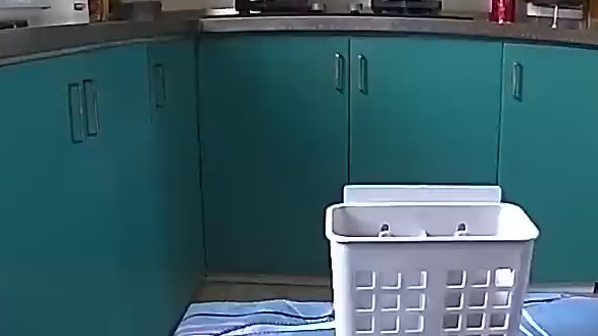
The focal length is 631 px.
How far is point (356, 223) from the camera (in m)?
0.472
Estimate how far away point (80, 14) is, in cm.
111.7
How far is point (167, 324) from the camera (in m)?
1.514
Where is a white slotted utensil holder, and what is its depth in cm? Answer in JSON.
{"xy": [425, 316], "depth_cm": 43.4}
